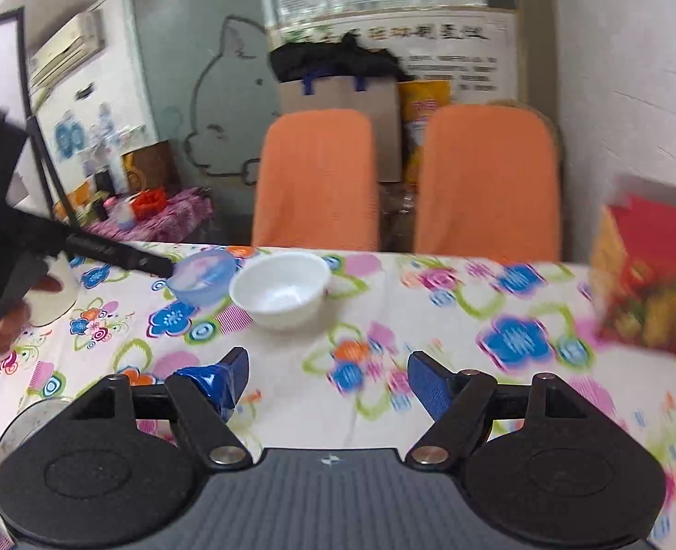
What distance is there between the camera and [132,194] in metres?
1.59

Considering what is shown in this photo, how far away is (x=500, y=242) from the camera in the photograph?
2.657 feet

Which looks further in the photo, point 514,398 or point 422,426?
point 422,426

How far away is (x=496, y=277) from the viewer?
0.41 meters

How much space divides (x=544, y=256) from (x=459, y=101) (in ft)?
2.22

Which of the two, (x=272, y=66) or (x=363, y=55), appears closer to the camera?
(x=363, y=55)

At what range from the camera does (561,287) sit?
0.38m

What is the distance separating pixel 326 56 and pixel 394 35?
279mm

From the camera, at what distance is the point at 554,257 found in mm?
761

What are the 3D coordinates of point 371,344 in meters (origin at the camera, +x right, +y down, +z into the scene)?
(0.034, 0.071, 0.351)

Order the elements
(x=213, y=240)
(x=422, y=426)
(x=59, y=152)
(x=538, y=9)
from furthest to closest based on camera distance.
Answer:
(x=59, y=152)
(x=213, y=240)
(x=538, y=9)
(x=422, y=426)

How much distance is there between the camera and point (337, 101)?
1.05 meters

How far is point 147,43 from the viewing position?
1.29m

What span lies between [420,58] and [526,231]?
74.2 cm

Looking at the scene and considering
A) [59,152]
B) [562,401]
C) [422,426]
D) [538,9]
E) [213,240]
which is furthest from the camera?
[59,152]

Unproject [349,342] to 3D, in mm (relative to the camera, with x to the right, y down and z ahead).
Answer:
(12, 70, 358)

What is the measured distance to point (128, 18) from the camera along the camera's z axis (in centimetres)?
119.9

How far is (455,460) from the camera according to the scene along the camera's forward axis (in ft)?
0.18

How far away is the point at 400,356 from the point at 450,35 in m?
1.16

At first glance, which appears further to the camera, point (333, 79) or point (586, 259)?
point (333, 79)

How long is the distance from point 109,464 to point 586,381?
36.1 cm

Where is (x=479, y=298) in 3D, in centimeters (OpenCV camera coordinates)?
(16.8, 2.8, 38.6)

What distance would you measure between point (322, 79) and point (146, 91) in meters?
1.13
